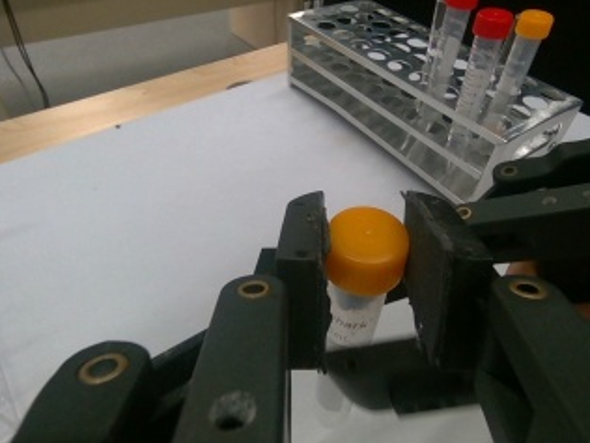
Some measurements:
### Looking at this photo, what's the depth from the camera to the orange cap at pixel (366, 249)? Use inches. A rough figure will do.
The depth is 3 inches.

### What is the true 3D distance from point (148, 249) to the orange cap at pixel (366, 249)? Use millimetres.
Estimated: 219 millimetres.

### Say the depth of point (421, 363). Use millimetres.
Point (421, 363) sits about 104 millimetres away.

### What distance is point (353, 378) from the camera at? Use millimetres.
Maybe 107 millimetres.

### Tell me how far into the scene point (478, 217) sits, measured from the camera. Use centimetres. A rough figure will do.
I'd say 12 centimetres.

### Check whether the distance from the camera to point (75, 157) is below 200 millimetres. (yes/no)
No

